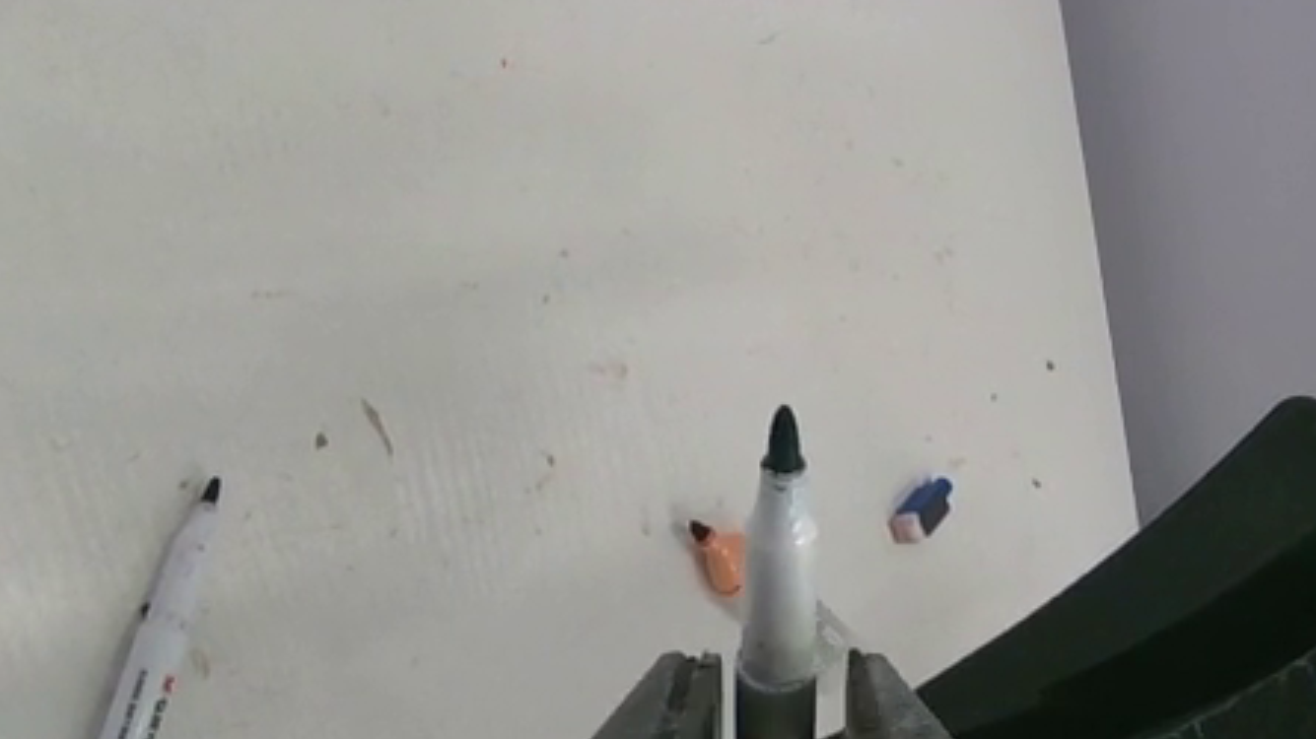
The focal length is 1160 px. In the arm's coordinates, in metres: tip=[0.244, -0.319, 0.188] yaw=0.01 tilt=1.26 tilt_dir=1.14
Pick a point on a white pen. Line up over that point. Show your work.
White pen: at (140, 705)
Spot straight below the gripper: (181, 691)
Gap right in the picture ≈ -0.009 m
Gap up in the picture ≈ -0.003 m
Picture right, in the arm's axes = (cos(yaw), sin(yaw)) = (cos(0.01), sin(0.01)) = (1.000, 0.010)
Picture up, in the arm's axes = (-sin(yaw), cos(yaw)) = (-0.010, 1.000)
Move = gap right × picture right + gap up × picture up = -0.009 × (1.000, 0.010) + (-0.003) × (-0.010, 1.000) = (-0.009, -0.003) m
Target = tip + move = (0.244, -0.319) + (-0.009, -0.003) = (0.235, -0.322) m
Distance to move = √((-0.009)² + (-0.003)²) = 0.009 m
Already lined up (within 0.02 m)? 0.009 < 0.02, so yes
